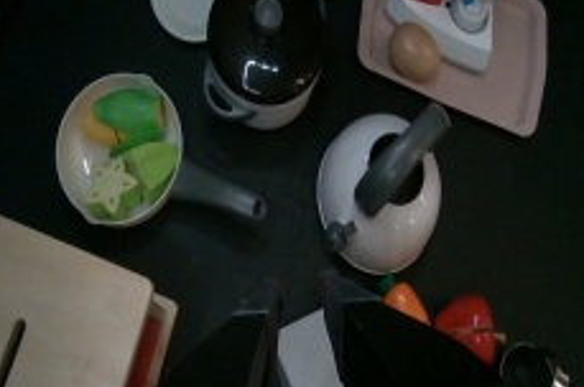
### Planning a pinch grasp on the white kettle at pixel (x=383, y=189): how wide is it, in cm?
Somewhere near 11.2 cm.

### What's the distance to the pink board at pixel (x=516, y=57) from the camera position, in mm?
I'd estimate 460 mm.

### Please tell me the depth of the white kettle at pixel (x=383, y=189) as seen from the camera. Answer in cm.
30.1 cm, roughly.

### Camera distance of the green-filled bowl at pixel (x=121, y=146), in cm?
The green-filled bowl at pixel (x=121, y=146) sits about 37.2 cm away.

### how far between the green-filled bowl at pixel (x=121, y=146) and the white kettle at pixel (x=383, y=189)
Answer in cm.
Straight line: 24.3 cm.

